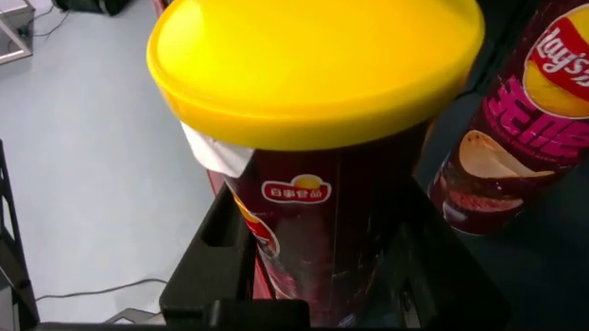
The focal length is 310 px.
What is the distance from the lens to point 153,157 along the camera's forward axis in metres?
1.41

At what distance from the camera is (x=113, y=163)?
1413 mm

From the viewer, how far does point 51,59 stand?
75.60 inches

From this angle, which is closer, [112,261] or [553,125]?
[553,125]

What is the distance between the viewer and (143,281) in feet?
3.62

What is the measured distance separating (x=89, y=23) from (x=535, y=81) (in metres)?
2.65

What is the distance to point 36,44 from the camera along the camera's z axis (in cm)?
202.9

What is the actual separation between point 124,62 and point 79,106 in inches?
14.38

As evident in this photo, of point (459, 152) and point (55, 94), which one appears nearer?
point (459, 152)

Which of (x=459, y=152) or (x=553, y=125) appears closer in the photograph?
(x=553, y=125)

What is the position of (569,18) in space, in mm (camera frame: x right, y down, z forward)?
(106, -57, 120)

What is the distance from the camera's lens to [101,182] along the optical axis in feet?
4.46

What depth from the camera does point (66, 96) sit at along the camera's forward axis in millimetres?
1698

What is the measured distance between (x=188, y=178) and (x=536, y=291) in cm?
127.7

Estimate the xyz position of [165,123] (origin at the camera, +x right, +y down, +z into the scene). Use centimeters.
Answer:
(-63.5, -20.8, 151.7)

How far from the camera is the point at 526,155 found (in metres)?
0.17

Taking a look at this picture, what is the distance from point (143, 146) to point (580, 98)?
156.6cm

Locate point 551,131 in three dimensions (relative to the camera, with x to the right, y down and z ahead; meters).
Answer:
(0.122, -0.016, 0.147)

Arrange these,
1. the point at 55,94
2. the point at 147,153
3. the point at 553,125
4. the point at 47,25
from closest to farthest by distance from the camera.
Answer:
1. the point at 553,125
2. the point at 147,153
3. the point at 55,94
4. the point at 47,25

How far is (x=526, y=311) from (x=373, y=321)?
105 millimetres

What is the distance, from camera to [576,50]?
0.395 ft

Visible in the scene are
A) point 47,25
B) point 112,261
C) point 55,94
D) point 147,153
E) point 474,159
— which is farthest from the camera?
point 47,25

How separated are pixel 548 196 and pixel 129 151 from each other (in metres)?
1.54
